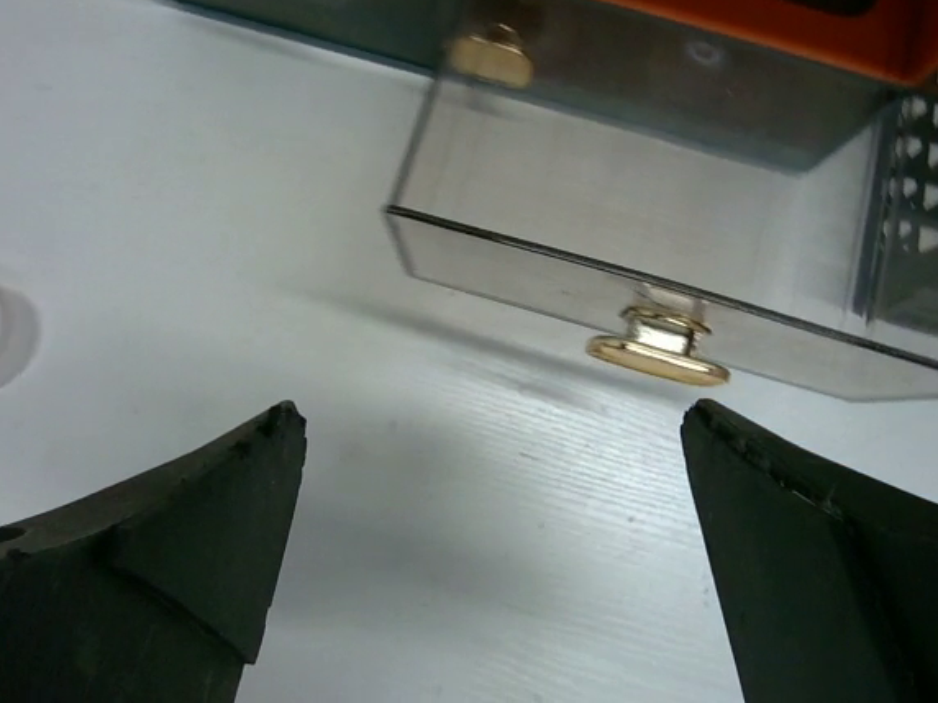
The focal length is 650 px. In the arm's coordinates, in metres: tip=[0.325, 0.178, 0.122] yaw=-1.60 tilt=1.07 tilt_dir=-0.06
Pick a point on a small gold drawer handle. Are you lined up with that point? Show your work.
Small gold drawer handle: at (494, 56)
Going straight down, the gripper lands at: (478, 437)
Gap right in the picture ~ 0.005 m
Gap up in the picture ~ 0.154 m
Picture right, in the arm's axes = (cos(yaw), sin(yaw)) = (cos(-1.60), sin(-1.60)) = (-0.029, -1.000)
Picture up, in the arm's axes = (-sin(yaw), cos(yaw)) = (1.000, -0.029)
Move = gap right * picture right + gap up * picture up = 0.005 * (-0.029, -1.000) + 0.154 * (1.000, -0.029) = (0.154, -0.009) m
Target = tip + move = (0.325, 0.178) + (0.154, -0.009) = (0.479, 0.169) m
Length of the move = sqrt(0.154**2 + (-0.009)**2) = 0.154 m
Lined up (within 0.02 m)? 0.154 >= 0.02, so no
